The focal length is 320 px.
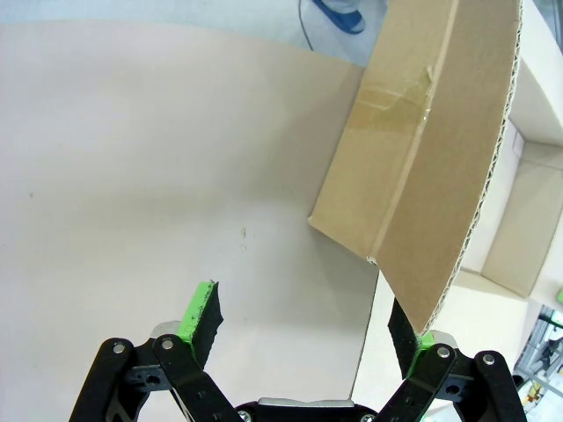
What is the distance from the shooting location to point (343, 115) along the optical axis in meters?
0.288

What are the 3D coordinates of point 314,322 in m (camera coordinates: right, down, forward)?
(0.035, 0.117, 0.338)

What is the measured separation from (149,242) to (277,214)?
11.6 cm

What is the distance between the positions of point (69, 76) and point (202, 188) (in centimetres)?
14.9

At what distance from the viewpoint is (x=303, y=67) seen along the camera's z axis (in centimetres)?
26.3

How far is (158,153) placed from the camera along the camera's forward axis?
0.784 ft

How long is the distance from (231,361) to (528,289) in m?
0.411

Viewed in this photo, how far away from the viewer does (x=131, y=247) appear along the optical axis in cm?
24.8

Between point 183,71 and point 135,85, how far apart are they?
4.0 cm

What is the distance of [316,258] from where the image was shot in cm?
31.7

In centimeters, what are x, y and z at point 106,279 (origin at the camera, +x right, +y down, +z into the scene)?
(-15.3, 5.5, 24.6)

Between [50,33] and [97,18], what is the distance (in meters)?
0.042

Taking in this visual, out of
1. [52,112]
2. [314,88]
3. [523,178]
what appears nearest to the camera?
[52,112]

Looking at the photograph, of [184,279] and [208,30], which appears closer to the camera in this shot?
[208,30]

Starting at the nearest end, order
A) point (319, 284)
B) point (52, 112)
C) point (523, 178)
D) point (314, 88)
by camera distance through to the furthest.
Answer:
point (52, 112)
point (314, 88)
point (319, 284)
point (523, 178)

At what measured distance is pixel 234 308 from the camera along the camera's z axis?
297mm

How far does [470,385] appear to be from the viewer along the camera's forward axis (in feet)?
0.271

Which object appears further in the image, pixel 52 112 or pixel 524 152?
pixel 524 152

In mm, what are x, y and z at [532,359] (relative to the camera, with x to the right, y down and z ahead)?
(1379, 790, 1237)

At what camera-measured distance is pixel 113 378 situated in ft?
0.248

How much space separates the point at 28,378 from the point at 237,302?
25.4 cm

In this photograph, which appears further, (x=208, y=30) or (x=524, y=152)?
(x=524, y=152)

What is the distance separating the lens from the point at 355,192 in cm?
23.2
